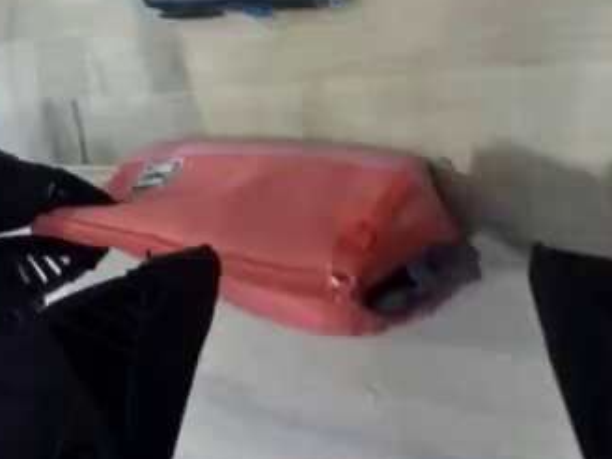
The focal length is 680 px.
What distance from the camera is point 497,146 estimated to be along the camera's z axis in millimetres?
294

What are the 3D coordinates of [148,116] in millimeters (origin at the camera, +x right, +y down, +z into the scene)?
(-99, -72, 441)

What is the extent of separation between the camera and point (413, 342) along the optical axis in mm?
348

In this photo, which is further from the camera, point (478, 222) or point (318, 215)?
point (478, 222)

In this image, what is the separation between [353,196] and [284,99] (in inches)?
4.00

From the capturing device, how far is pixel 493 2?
0.281m

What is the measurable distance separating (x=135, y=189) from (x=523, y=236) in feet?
0.698

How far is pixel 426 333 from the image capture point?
1.120 feet

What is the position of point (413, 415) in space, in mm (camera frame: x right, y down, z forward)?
(57, 98, 359)

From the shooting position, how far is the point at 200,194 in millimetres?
333

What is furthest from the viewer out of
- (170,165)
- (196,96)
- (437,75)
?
(196,96)

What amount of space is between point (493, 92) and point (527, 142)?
0.027 m

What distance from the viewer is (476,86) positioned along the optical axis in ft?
0.964

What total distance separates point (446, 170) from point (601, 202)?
2.83 inches

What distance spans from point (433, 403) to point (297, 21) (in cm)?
20.8

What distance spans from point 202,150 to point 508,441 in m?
0.218

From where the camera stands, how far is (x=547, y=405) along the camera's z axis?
1.004 feet

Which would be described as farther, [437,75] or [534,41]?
[437,75]

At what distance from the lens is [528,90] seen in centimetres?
27.9

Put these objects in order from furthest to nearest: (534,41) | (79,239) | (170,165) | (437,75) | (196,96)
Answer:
(196,96), (170,165), (79,239), (437,75), (534,41)

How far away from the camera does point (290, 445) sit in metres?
0.424

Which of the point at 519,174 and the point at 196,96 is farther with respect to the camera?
the point at 196,96

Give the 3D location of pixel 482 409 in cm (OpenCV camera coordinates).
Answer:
(8.7, 8.8, 33.0)
